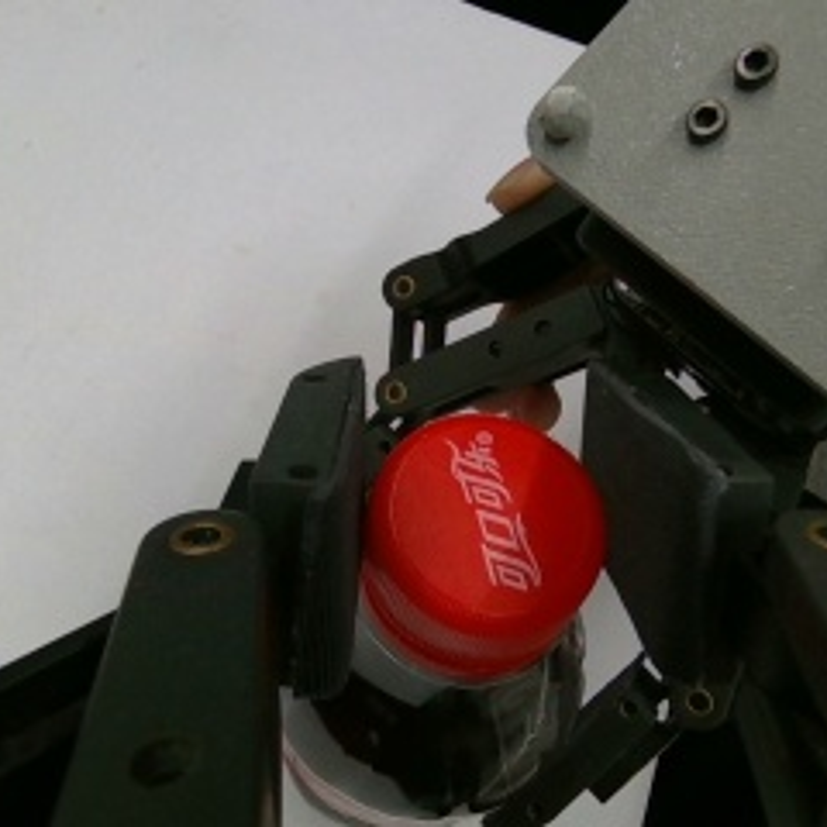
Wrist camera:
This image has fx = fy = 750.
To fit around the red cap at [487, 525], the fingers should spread 3 centimeters.
